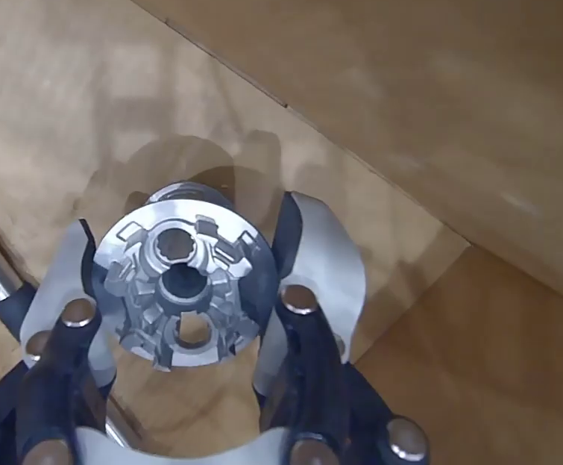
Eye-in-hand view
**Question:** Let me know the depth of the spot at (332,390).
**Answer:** 7.8 centimeters.

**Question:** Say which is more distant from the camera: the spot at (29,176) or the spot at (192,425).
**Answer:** The spot at (192,425).

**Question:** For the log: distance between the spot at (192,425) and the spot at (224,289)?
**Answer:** 16.1 centimeters.

